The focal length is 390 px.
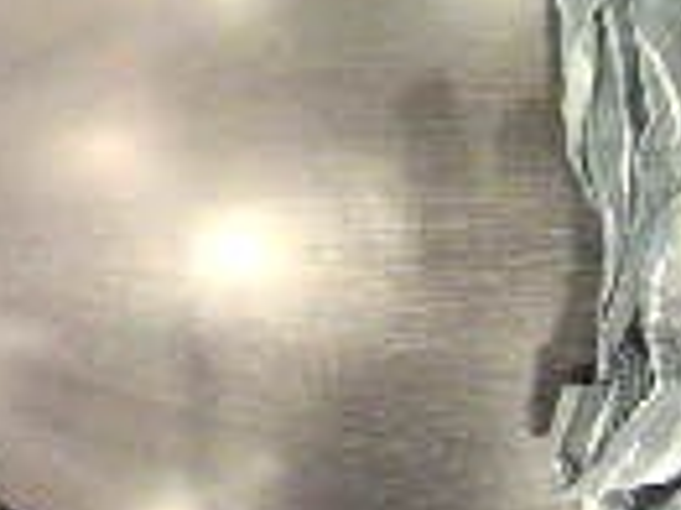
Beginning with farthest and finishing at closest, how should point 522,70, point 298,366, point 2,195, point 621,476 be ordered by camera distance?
1. point 2,195
2. point 298,366
3. point 522,70
4. point 621,476

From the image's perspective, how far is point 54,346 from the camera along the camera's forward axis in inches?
7.48

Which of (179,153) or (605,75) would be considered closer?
(605,75)

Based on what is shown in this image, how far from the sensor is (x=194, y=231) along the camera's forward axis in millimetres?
148

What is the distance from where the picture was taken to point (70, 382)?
19.1cm

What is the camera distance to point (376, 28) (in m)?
0.12

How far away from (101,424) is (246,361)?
0.12m

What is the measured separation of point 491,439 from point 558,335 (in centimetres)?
4.4

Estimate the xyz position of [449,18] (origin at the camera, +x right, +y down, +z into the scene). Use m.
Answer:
(0.035, -0.075, 0.110)

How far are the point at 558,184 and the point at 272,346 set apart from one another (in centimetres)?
11.4

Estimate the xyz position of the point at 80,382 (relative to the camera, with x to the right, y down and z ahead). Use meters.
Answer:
(-0.147, 0.073, 0.187)

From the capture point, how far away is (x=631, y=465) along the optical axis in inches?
3.27

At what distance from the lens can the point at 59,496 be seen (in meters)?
0.23

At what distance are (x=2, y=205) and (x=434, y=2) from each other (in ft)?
0.84

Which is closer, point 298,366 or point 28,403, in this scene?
point 298,366

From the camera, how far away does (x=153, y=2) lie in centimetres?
13.9

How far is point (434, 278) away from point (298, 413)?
7.6cm

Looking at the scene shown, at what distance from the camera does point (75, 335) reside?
0.18 metres

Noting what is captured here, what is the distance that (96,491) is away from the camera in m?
0.20

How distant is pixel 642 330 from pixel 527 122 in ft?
0.22

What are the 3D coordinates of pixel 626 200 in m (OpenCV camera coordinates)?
(0.080, -0.015, 0.095)

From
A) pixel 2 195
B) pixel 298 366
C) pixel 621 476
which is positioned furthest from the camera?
pixel 2 195

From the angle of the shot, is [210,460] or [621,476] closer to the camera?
[621,476]
